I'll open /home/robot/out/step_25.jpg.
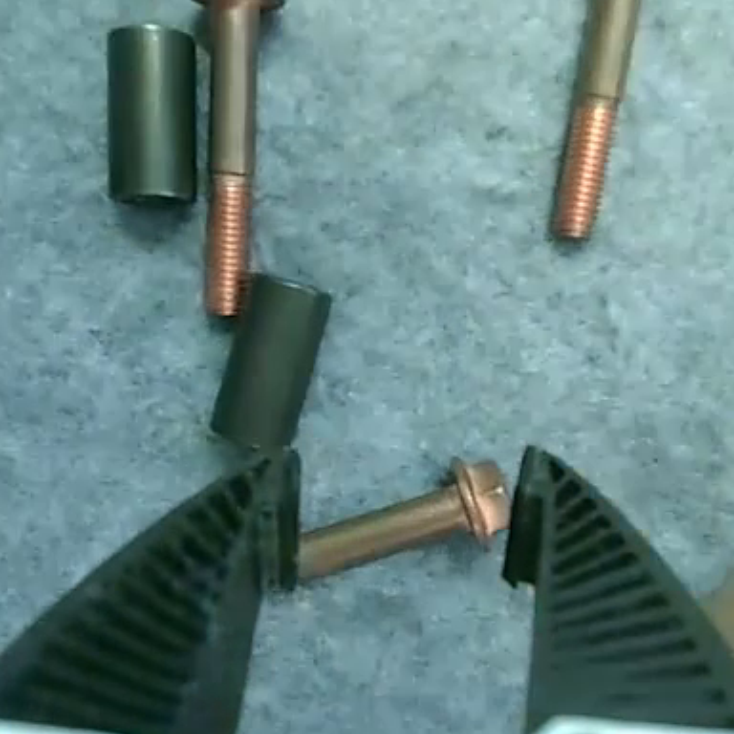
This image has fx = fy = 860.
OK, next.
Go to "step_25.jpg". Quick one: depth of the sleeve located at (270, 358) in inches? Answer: The distance from the camera to the sleeve located at (270, 358) is 6.7 inches.
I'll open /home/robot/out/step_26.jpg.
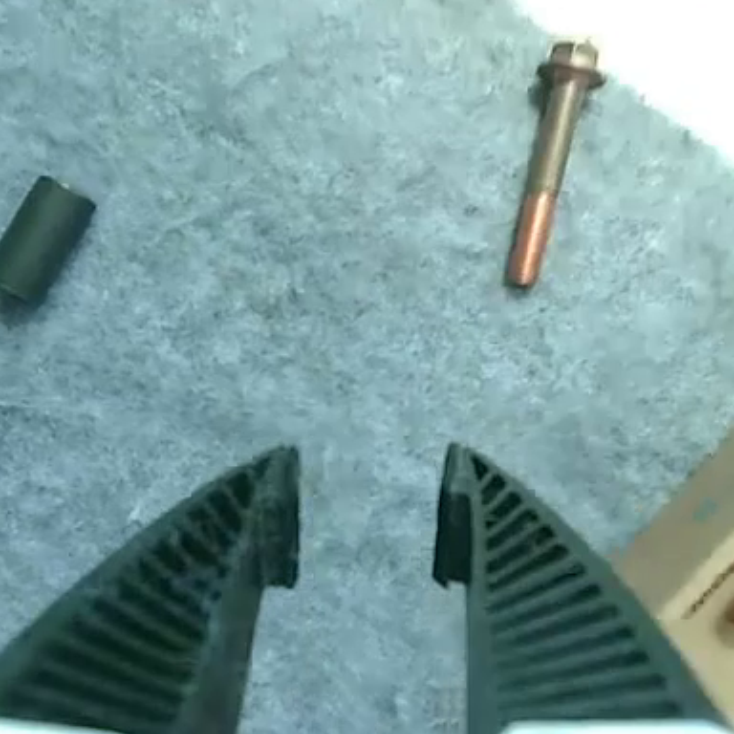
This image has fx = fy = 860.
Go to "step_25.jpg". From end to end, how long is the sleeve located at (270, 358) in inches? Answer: In real life, the sleeve located at (270, 358) is about 1.4 inches long.
